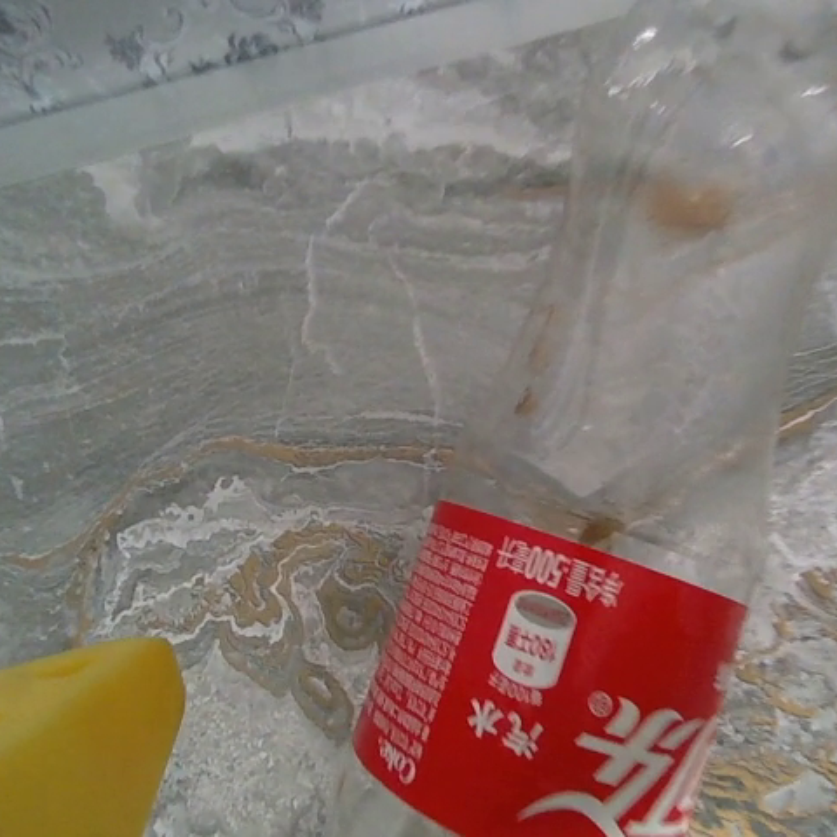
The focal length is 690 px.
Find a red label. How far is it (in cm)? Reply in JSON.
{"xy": [546, 698], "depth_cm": 10.0}
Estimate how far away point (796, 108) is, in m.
0.186
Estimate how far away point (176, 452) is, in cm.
17.0
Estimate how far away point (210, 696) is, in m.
0.159
